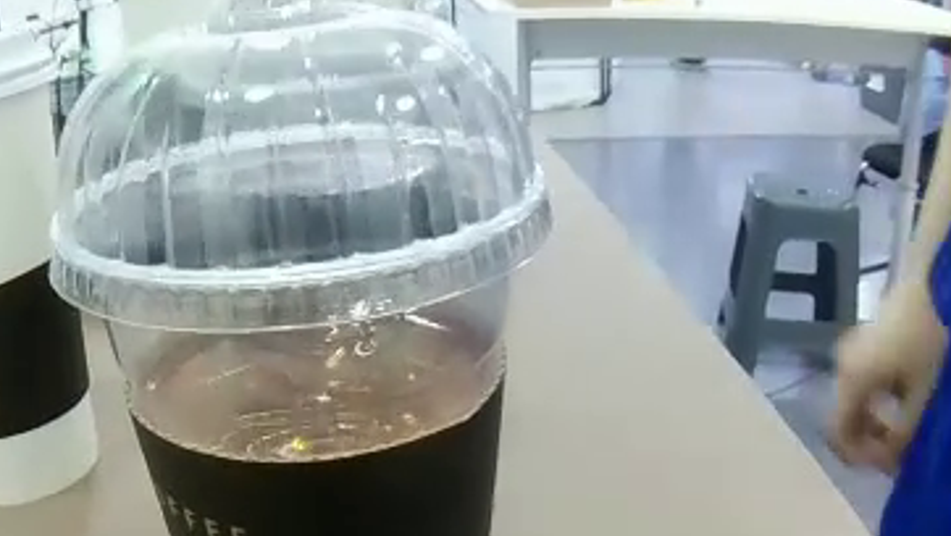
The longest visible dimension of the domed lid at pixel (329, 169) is 8.2 cm.
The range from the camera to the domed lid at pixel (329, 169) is 14.2 cm.
